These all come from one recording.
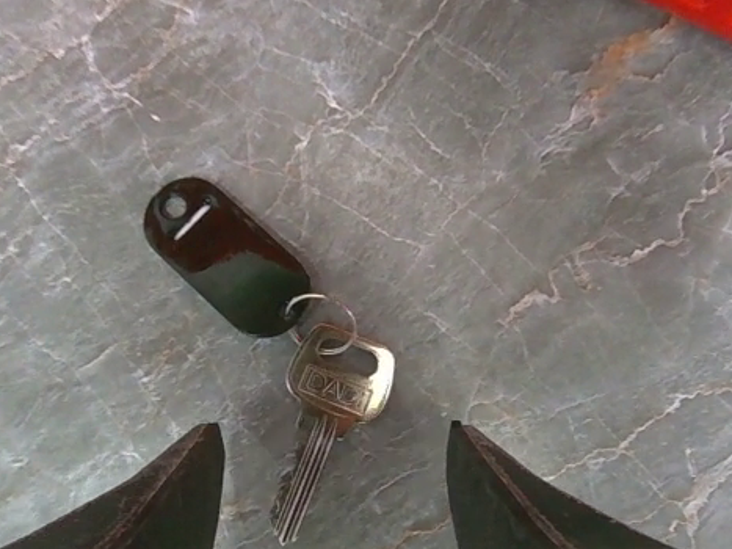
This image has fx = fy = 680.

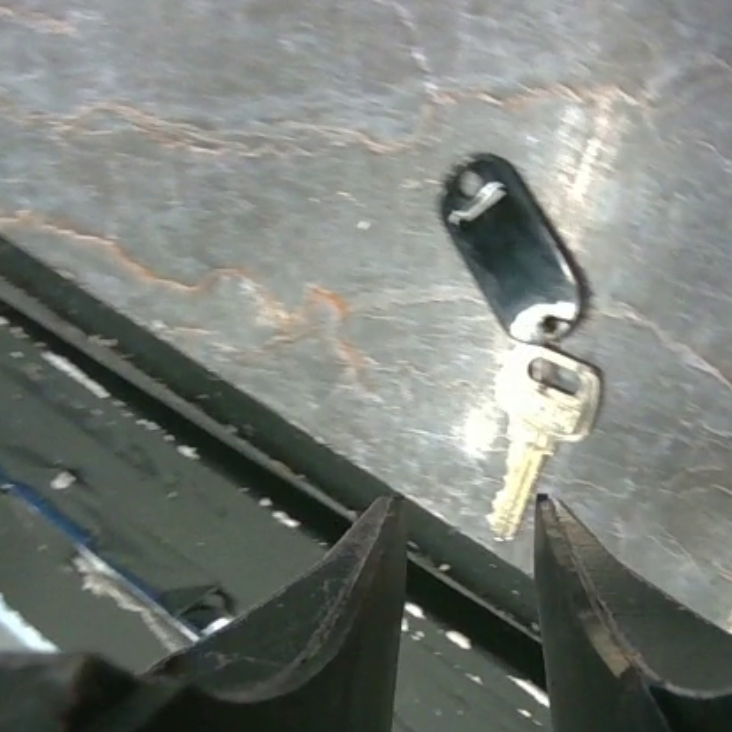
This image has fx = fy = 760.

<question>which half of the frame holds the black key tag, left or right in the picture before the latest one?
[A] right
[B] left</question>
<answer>B</answer>
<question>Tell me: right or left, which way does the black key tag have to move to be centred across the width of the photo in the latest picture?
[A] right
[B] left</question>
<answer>B</answer>
